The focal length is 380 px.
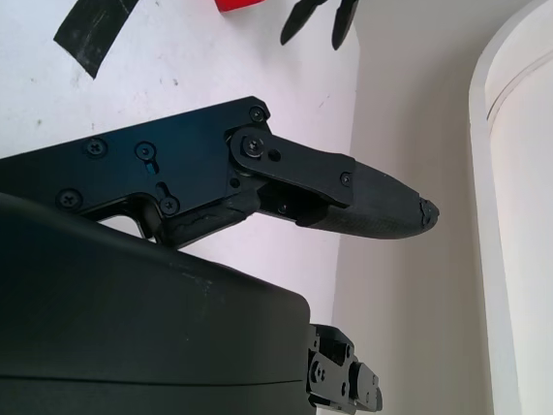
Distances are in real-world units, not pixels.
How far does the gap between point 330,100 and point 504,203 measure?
340mm

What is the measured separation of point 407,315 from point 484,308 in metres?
0.145

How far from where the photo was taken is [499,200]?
630 mm

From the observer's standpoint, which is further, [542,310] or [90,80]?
[542,310]

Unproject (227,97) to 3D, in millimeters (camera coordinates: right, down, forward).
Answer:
(-46, -103, 356)

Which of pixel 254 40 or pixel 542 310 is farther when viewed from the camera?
pixel 542 310

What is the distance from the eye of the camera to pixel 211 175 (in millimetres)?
85

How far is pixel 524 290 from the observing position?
549 mm

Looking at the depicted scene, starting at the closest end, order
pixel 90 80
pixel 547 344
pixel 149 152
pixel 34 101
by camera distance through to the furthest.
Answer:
pixel 149 152, pixel 34 101, pixel 90 80, pixel 547 344

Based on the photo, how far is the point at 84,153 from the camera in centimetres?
7.4

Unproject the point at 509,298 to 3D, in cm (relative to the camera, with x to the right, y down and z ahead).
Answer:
(34.1, 13.2, 55.0)

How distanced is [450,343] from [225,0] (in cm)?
51.9

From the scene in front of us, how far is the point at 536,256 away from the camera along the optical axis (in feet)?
1.863

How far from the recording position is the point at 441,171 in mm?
684

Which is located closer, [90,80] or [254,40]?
[90,80]

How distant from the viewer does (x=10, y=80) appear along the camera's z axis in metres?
0.177

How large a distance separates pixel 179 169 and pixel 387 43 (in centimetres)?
94.1

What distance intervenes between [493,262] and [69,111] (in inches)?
18.98

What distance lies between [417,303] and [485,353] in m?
0.154

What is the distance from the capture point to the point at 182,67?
0.297 m

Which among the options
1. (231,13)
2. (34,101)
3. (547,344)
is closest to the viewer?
(34,101)

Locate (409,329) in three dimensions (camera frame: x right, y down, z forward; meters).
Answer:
(0.198, 0.181, 0.568)

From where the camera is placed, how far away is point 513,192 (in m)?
0.629
